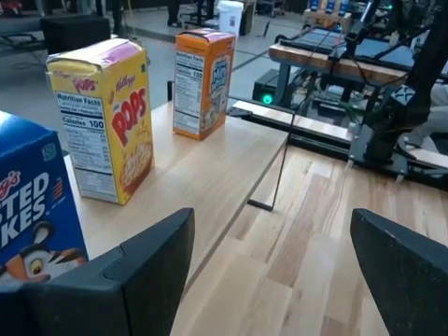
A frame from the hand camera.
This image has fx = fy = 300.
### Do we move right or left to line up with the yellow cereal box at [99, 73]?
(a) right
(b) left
b

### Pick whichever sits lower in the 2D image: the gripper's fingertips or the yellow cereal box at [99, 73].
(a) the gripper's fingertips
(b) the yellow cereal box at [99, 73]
a

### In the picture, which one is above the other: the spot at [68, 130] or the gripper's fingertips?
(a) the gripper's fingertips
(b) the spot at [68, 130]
b

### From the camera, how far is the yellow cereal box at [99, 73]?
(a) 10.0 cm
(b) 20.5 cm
b

